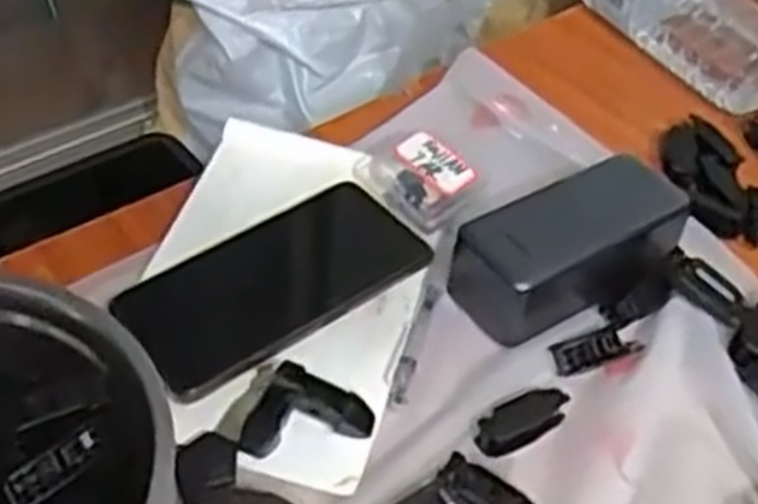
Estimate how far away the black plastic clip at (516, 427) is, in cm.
49.6
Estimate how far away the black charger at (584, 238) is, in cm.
55.9
